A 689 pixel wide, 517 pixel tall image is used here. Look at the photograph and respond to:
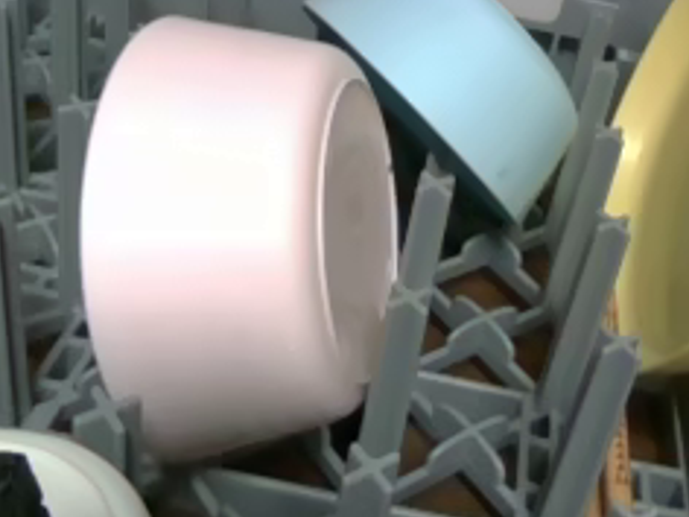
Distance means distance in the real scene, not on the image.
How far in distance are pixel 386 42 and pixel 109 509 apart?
197 mm

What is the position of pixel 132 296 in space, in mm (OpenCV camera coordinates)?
(-44, 8, 211)

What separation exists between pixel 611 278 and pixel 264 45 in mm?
121

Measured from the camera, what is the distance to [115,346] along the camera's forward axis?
0.214 m

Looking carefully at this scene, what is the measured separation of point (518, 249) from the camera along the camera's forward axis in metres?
0.385

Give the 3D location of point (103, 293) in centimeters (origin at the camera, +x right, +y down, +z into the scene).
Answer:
(-5.0, 0.7, 21.1)

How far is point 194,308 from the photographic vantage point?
0.696 ft

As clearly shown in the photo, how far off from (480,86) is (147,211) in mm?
147

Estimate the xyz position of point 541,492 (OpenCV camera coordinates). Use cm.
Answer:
(5.6, 6.5, 26.8)

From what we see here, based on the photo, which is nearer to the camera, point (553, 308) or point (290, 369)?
point (290, 369)

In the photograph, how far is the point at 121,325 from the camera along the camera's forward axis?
0.697 feet

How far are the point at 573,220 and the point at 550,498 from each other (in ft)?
0.350

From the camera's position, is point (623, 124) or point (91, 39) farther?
point (91, 39)

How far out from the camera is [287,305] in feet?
0.708

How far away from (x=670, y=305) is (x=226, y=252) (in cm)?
17.5

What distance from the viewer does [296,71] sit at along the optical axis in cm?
23.4

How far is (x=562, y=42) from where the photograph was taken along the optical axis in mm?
459

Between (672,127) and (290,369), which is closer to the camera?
(290,369)

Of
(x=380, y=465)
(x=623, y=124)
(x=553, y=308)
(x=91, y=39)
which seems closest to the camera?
(x=380, y=465)

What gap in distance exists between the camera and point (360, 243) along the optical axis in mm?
251

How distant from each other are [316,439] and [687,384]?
0.125 meters

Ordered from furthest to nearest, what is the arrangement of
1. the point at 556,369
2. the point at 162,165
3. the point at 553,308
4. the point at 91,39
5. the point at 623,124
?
1. the point at 91,39
2. the point at 623,124
3. the point at 553,308
4. the point at 556,369
5. the point at 162,165

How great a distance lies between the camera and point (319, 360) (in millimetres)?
225
